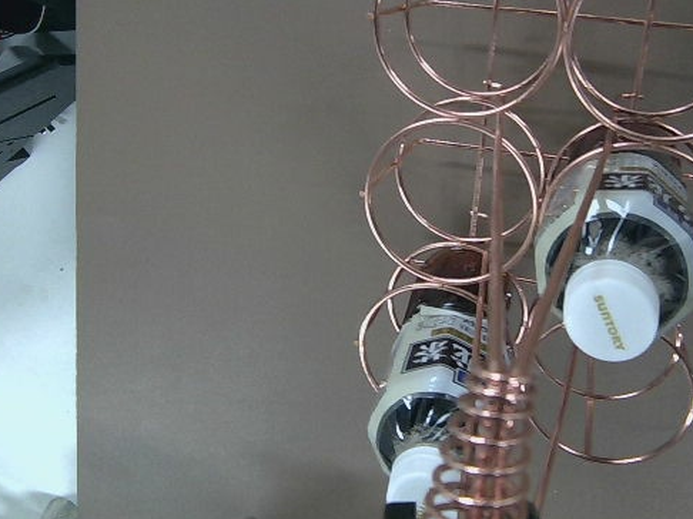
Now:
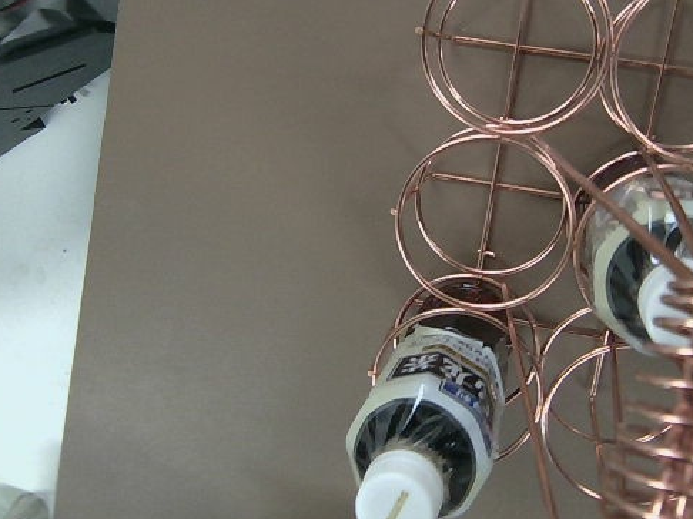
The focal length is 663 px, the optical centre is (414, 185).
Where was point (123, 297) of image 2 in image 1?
[115, 306]
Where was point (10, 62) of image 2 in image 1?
out of view
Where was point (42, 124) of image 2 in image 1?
[26, 154]
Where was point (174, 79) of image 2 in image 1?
[136, 100]
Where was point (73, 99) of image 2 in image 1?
[51, 127]
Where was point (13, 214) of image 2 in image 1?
[11, 240]
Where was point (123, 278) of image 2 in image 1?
[112, 289]
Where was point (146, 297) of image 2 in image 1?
[135, 304]
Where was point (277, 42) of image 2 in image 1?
[225, 56]
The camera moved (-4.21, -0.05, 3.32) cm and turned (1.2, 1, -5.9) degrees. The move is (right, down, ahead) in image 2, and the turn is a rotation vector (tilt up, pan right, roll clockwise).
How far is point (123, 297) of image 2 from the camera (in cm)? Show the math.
Match in image 1: (115, 306)
Lens distortion: small
With the camera's turn undone = (115, 306) rotated by (-1.2, -1, 5.9) degrees = (88, 289)
Parallax in x = 88 - 123 = -35 px
Pixels from centre = 88 - 414 = -326 px
Depth = (focal length * move right - pixels from centre * move ahead) / parallax = (663 * (-4.21) - (-326) * 3.32) / (-35) = (-2791.23 - (-1082.32)) / (-35) = -1708.91 / (-35) = 48.8 cm
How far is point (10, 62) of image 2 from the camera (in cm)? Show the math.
Match in image 1: out of view, so can't triangulate
Depth ~ 42.0 cm
